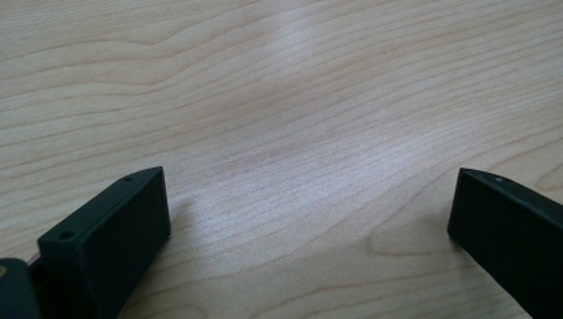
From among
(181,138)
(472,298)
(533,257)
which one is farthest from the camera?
(181,138)

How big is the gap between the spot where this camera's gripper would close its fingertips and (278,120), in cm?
2.6

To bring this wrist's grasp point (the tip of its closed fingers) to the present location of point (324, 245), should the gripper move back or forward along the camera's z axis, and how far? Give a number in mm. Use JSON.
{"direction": "back", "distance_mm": 20}

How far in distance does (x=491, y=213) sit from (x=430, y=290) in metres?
0.032

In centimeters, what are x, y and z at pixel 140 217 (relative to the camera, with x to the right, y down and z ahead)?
(-3.6, 1.4, 7.2)

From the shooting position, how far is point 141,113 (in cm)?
11.7

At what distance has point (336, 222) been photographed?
97 millimetres

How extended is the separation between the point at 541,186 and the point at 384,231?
6.1cm

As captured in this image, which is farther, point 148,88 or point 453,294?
point 148,88

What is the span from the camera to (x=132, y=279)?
0.070 meters

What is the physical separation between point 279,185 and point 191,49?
0.079 m

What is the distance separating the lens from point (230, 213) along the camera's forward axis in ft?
0.325

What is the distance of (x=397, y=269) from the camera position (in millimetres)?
90

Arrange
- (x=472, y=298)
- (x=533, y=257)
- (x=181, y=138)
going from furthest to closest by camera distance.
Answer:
(x=181, y=138), (x=472, y=298), (x=533, y=257)

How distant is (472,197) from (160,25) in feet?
0.488

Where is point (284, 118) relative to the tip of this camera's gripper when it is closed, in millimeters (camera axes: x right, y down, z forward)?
(-8, -24, 2)

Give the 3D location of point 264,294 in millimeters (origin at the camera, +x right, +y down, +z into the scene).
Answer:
(-5, 41, 87)

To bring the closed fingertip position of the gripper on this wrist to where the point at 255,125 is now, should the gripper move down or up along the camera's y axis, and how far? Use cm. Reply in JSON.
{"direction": "up", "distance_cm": 2.1}

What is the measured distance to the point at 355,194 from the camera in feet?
0.333

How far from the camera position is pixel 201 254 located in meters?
0.093

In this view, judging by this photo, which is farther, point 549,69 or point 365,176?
point 549,69

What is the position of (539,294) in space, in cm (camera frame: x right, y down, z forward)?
(5.5, 2.9, 6.1)

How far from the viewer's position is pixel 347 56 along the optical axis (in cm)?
13.1

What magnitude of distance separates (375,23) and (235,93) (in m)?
0.079

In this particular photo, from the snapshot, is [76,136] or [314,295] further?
[76,136]

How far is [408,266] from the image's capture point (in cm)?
9.1

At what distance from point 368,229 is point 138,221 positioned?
70 mm
